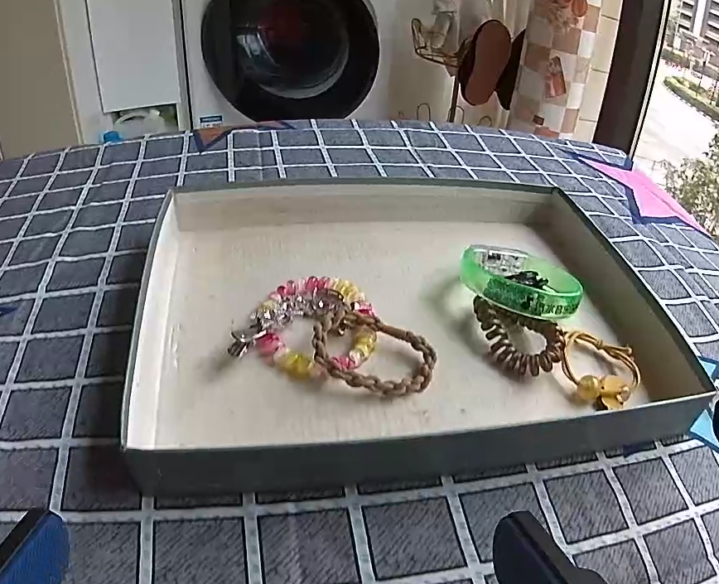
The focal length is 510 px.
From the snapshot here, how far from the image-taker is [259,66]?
4.237ft

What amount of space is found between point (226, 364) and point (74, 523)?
0.355 feet

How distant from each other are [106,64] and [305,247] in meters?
1.292

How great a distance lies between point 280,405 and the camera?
229 mm

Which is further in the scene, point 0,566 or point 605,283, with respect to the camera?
point 605,283

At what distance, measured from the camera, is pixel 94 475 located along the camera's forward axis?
0.190 metres

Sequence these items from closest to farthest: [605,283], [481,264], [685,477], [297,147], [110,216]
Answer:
[685,477]
[481,264]
[605,283]
[110,216]
[297,147]

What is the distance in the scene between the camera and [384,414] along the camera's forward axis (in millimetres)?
231

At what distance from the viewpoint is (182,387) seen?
232mm

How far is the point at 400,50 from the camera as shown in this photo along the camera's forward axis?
139.2 cm

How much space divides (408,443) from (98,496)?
0.131m

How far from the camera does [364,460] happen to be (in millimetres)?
188

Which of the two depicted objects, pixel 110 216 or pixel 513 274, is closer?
pixel 513 274

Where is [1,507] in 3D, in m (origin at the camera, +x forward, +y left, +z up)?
(0.168, 0.155, -0.091)

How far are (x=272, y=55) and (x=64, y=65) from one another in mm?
547

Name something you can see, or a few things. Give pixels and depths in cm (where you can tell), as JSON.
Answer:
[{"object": "washing machine", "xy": [291, 24], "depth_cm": 119.8}, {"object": "shallow grey-green box", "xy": [358, 467], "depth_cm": 19.1}, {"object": "brown coil tie", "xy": [519, 343]}, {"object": "green bangle", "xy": [521, 282]}, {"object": "star clip", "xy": [284, 311], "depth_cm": 26.9}, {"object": "yellow tie", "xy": [602, 376]}]

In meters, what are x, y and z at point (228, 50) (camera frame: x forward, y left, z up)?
(1.259, 0.330, 0.673)

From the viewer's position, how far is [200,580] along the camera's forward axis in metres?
0.162
